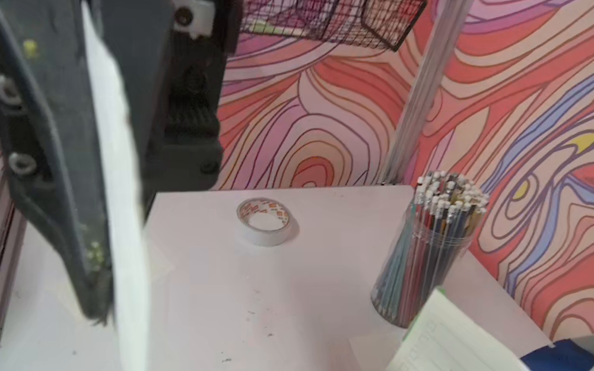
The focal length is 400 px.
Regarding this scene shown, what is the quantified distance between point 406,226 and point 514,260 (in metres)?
0.281

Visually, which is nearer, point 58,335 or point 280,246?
point 58,335

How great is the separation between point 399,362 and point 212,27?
174 mm

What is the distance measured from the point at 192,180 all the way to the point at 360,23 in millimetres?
593

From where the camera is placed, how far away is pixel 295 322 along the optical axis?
0.504 metres

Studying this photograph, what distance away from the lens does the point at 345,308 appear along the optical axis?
0.540 metres

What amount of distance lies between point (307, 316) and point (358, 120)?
1.405ft

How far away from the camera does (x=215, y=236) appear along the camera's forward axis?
61.1 centimetres

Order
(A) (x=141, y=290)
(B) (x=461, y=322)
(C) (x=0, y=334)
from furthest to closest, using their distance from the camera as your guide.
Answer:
(C) (x=0, y=334) → (B) (x=461, y=322) → (A) (x=141, y=290)

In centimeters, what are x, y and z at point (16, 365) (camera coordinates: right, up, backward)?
(-29.1, -17.4, -38.4)

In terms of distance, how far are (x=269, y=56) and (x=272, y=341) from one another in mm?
440

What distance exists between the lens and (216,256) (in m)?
0.575

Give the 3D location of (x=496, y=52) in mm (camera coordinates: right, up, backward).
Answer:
(327, 198, -699)

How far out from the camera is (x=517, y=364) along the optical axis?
0.529 ft

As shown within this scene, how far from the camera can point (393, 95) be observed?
820 mm

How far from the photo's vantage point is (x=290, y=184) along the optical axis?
849mm

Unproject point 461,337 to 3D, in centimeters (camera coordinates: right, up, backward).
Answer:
(7.7, -6.7, -18.2)

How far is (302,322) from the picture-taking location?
19.93 inches

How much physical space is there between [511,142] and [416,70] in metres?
0.231

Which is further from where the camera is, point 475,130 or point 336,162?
point 336,162

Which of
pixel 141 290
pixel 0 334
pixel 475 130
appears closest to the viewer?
pixel 141 290

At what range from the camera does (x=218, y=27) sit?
15.4 centimetres

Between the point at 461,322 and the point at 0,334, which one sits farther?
the point at 0,334
